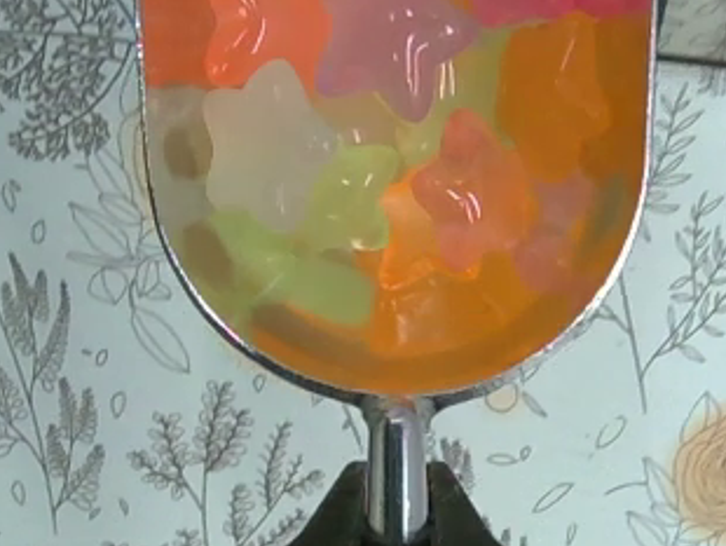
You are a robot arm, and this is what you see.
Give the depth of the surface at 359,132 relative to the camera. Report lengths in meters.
0.109 meters
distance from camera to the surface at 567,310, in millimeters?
109 millimeters
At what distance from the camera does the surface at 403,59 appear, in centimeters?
10.8 centimeters
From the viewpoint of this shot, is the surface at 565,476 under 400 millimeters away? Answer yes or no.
yes
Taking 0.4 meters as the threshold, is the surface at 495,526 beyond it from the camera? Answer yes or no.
no
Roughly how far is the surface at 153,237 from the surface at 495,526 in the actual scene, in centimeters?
12.2 centimeters
